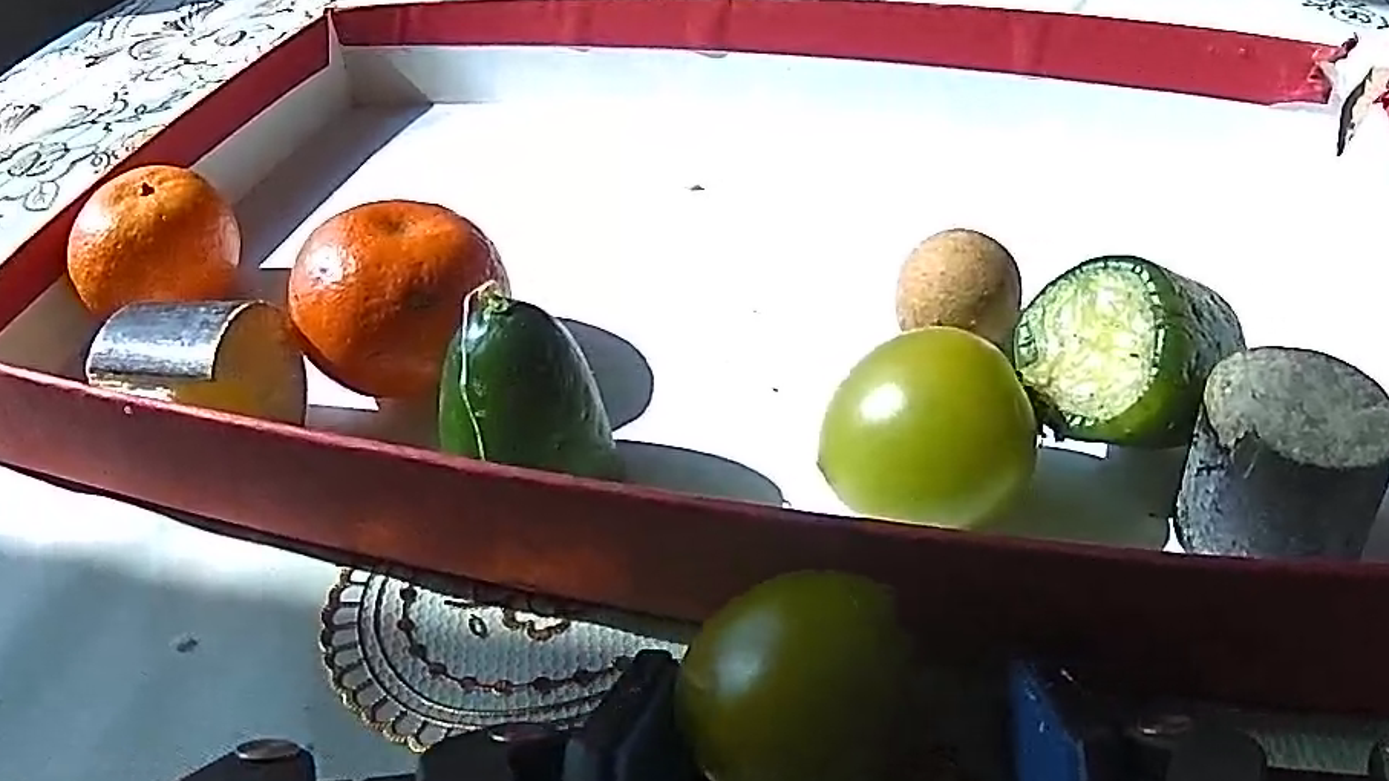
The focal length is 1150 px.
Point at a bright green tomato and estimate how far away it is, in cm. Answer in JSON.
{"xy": [930, 429], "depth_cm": 17.5}
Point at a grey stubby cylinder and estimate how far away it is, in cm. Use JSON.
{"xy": [1296, 443], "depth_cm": 16.0}
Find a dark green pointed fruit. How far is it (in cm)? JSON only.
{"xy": [522, 401], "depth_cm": 18.0}
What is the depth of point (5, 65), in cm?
64.8
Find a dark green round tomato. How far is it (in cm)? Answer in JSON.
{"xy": [794, 685], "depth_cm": 12.2}
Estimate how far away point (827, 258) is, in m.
0.259
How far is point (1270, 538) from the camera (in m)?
0.164
